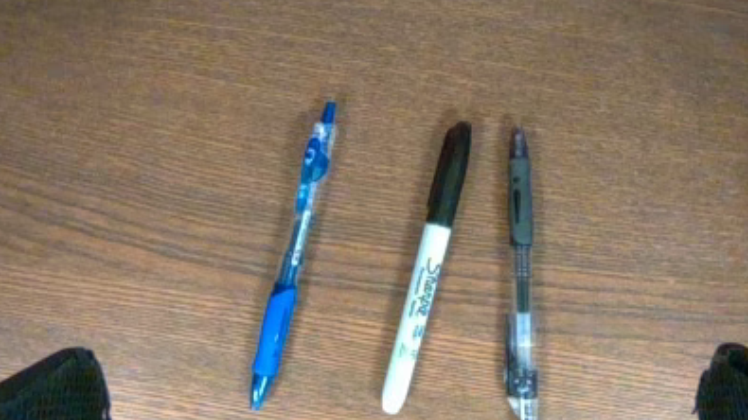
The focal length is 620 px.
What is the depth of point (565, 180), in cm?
29.6
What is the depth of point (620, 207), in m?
0.294
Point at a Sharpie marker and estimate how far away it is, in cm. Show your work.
Position in the image: (455, 152)
Opposite edges: (392, 412), (463, 122)
Span in pixels = sqrt((463 - 392)^2 + (412 - 122)^2) = 299 px
Physical span: about 13.5 cm
Distance = focal length * physical span / span in pixels = 620 * 13.5 / 299 = 28.0 cm
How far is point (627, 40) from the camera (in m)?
0.307
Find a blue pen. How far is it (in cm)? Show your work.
Position in the image: (283, 301)
Opposite edges: (255, 410), (330, 103)
Span in pixels = sqrt((330 - 255)^2 + (410 - 103)^2) = 316 px
Physical span: about 14.4 cm
Distance = focal length * physical span / span in pixels = 620 * 14.4 / 316 = 28.3 cm
